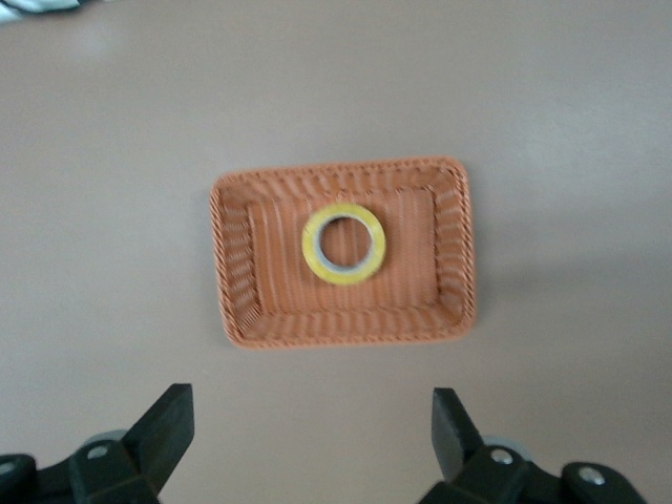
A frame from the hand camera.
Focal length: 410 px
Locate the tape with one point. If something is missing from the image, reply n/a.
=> (343,245)
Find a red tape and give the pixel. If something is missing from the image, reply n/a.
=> n/a
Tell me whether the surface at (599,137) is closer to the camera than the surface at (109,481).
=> No.
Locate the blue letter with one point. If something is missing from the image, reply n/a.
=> n/a
